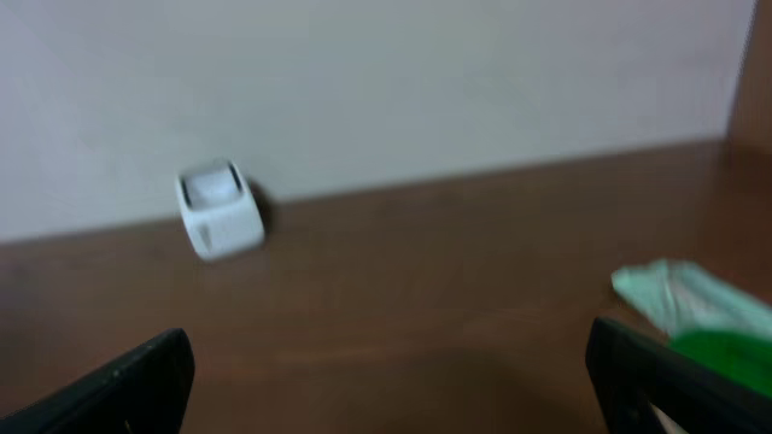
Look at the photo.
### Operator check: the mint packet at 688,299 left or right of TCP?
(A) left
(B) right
(B) right

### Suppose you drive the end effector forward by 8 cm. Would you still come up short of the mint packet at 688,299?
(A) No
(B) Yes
(B) Yes

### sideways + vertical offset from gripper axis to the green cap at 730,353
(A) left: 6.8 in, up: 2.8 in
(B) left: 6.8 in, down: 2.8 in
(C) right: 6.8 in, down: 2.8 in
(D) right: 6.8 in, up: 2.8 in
(C) right: 6.8 in, down: 2.8 in

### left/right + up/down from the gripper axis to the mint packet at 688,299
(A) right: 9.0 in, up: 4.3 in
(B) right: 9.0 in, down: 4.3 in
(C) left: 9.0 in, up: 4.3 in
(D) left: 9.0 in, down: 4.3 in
(B) right: 9.0 in, down: 4.3 in

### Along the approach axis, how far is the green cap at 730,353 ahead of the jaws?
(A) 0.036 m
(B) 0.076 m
(B) 0.076 m

